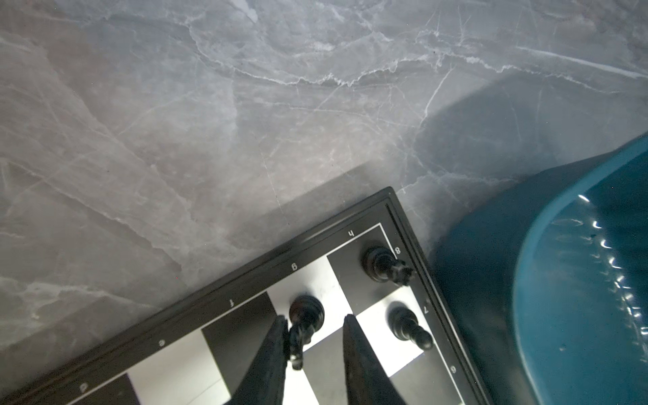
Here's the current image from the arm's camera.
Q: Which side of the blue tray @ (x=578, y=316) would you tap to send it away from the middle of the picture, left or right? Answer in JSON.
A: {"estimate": "left"}
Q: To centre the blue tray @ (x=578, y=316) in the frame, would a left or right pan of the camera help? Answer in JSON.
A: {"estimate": "right"}
